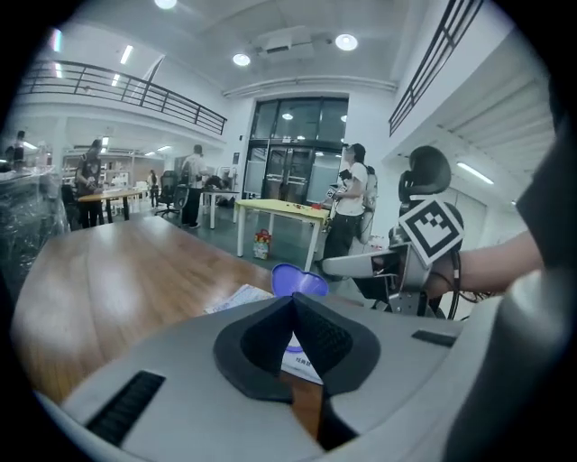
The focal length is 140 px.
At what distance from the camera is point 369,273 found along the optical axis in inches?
6.57

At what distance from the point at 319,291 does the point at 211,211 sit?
2.724m

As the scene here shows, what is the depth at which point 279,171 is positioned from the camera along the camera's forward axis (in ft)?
14.812

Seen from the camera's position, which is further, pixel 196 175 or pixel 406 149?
pixel 406 149

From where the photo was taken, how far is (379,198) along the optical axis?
3546mm

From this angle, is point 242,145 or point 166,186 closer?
point 166,186

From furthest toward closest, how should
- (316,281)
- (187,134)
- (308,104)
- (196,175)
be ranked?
(308,104) → (187,134) → (196,175) → (316,281)

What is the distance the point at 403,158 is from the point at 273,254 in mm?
4403

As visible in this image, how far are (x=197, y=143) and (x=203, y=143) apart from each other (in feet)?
0.649

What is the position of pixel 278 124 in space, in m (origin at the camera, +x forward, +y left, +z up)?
(4.189, 0.457, 3.755)

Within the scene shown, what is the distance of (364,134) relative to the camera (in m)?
3.227

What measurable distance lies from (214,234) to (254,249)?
109.3cm

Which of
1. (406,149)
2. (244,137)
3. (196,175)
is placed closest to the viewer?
(196,175)

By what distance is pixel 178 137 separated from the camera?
311.0cm

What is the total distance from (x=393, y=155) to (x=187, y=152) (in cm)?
690.2

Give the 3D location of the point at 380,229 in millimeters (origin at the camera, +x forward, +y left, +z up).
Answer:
(3716, -2734, -4)

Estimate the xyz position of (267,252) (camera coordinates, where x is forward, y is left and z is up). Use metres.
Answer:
(1.776, 0.312, -0.301)

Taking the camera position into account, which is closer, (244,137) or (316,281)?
(316,281)

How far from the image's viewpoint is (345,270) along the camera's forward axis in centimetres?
18.9

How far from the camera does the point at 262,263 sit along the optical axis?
1738mm

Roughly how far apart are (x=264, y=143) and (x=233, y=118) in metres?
1.777

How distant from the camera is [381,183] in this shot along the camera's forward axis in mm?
3423

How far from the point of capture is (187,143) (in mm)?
3722
